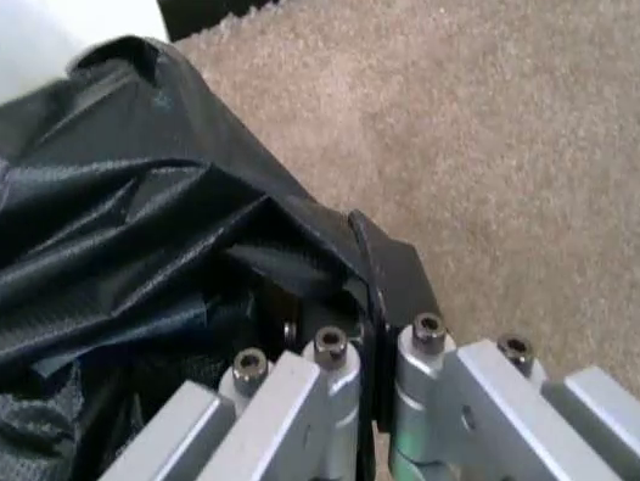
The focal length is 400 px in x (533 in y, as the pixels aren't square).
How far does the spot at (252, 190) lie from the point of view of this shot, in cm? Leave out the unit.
10.8
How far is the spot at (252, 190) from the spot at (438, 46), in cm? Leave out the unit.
43.0
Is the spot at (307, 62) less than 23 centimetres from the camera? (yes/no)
no
